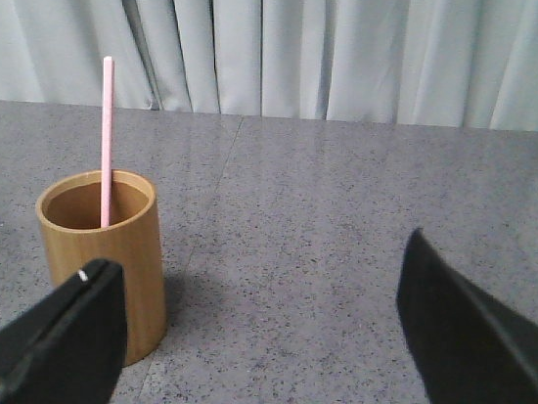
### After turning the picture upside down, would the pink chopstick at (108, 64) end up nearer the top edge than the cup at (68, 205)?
no

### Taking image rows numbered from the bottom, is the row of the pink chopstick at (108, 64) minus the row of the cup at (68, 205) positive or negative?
positive

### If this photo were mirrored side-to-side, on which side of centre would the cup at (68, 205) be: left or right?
right

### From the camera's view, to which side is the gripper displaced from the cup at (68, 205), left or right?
right

